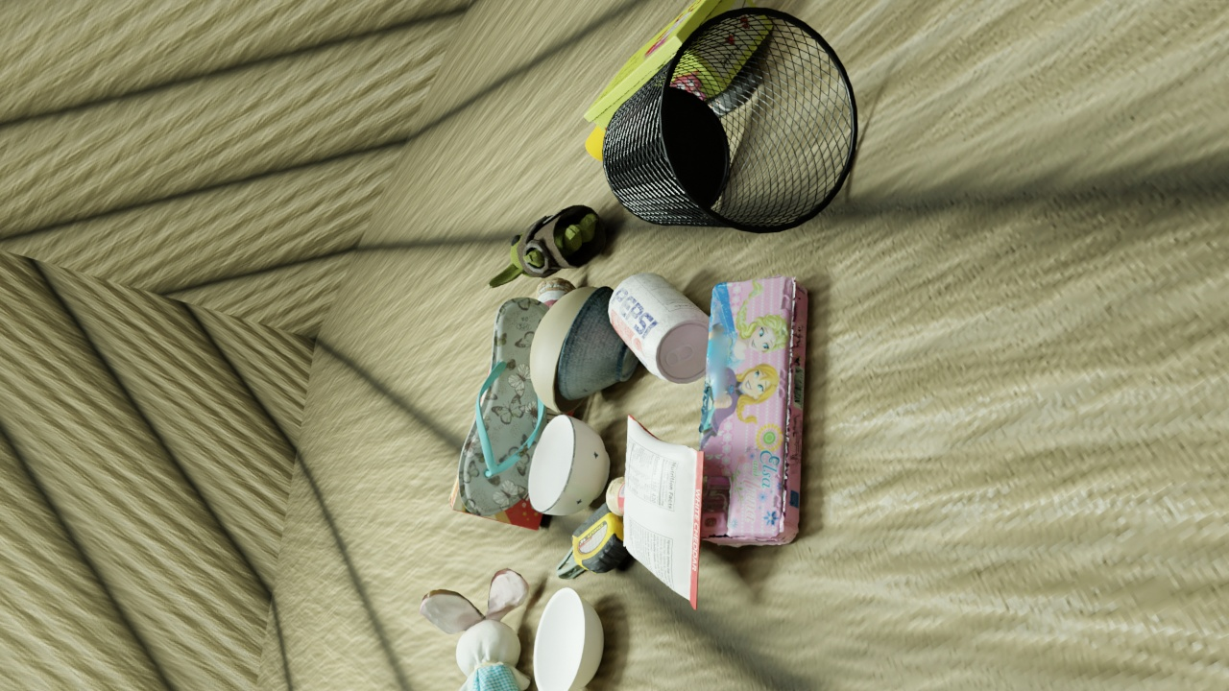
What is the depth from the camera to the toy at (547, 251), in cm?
120.3
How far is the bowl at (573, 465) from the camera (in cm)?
100.1
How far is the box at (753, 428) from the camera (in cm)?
73.5
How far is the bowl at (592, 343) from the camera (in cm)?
99.1
